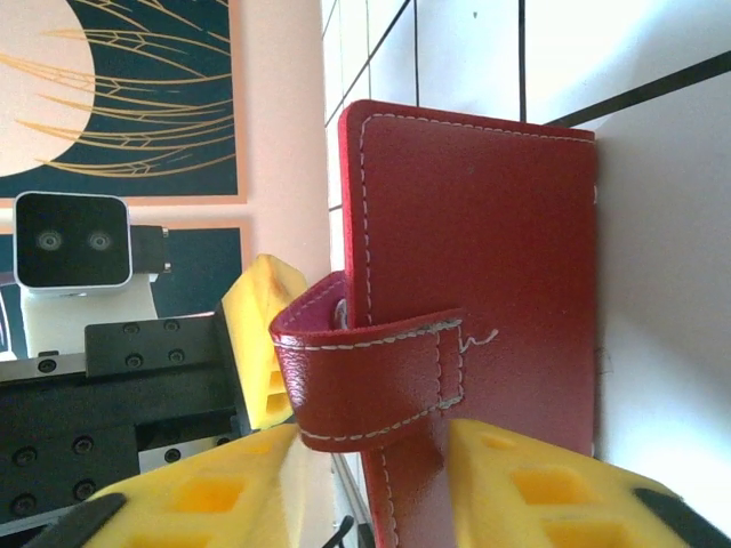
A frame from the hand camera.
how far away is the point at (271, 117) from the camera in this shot 586 mm
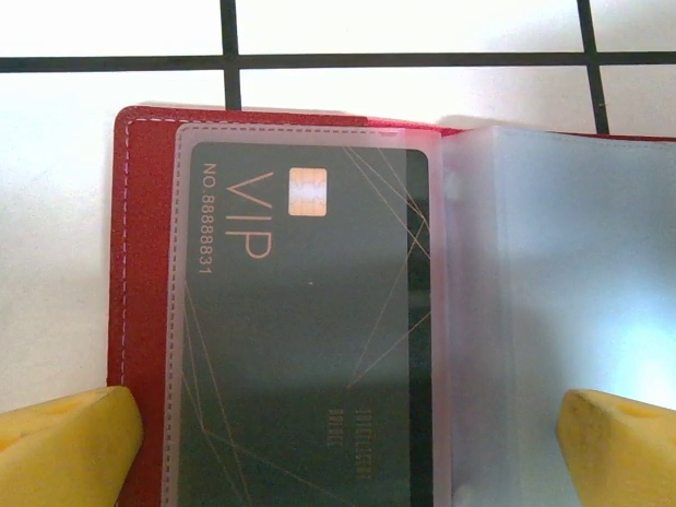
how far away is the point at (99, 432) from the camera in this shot 82 mm
